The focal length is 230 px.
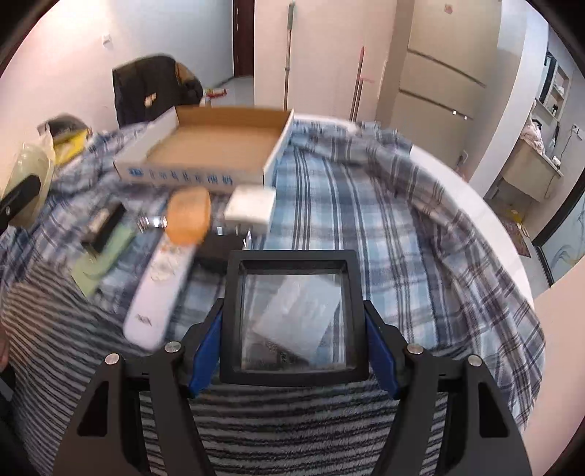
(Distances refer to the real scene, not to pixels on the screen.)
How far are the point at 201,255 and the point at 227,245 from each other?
0.077 feet

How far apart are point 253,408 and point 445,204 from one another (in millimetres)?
269

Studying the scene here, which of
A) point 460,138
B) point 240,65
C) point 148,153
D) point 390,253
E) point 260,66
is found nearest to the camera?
point 390,253

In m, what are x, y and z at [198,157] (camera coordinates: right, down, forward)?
(-0.140, -0.131, 0.301)

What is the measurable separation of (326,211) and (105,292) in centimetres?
25.6

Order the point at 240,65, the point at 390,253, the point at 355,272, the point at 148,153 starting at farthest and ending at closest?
1. the point at 240,65
2. the point at 148,153
3. the point at 390,253
4. the point at 355,272

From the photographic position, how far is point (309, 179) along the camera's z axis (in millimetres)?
283

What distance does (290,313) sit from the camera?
104mm

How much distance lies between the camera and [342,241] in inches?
8.85

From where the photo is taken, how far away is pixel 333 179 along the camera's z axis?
11.31 inches

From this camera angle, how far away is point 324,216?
9.61 inches

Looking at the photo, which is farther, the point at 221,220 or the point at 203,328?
the point at 221,220

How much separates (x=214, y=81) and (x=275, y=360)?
405.9 centimetres

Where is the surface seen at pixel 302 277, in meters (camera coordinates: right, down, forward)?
(0.006, 0.017, 0.115)

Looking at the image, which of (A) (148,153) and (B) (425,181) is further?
(A) (148,153)

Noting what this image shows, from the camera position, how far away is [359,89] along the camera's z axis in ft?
3.641

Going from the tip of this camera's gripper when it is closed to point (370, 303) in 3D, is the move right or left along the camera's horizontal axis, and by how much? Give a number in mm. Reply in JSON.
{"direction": "right", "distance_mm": 37}

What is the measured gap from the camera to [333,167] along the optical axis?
306 mm

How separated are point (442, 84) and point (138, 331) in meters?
1.425

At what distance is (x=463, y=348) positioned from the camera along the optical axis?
5.89 inches

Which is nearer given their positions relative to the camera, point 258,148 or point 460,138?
point 258,148

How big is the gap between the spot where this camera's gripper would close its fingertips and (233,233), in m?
0.089

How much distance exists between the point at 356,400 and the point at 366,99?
1.735 m

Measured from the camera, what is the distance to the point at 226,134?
13.42 inches

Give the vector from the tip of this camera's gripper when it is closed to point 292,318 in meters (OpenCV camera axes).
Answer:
(-0.001, -0.001, -0.026)

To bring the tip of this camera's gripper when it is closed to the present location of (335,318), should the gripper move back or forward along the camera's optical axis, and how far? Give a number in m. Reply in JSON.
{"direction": "back", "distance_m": 0.027}

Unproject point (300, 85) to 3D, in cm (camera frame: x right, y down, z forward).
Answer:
(6.3, -114.2, 133.0)
